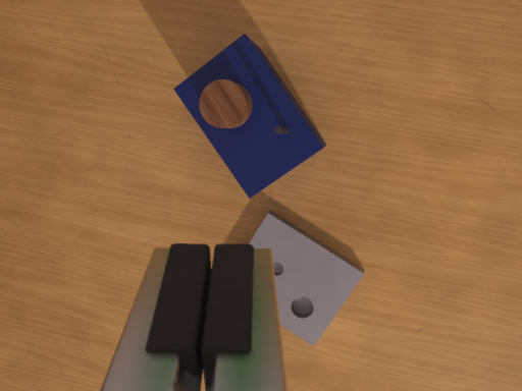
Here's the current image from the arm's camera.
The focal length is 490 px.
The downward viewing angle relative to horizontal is 78°.
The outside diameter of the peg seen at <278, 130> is 0.2 inches.
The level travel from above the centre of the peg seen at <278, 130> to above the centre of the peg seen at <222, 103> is 1.6 inches.
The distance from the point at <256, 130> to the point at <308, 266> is 4.6 inches.
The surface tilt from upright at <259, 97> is 90°.
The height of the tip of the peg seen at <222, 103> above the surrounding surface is 0.8 inches.
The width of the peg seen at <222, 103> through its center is 1.2 inches.
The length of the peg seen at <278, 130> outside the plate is 1.6 inches.
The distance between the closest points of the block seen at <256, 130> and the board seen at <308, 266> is 0.7 inches.
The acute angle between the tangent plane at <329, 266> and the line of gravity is 90°.
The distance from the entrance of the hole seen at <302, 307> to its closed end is 0.3 inches.
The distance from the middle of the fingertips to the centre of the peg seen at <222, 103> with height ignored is 2.6 inches.
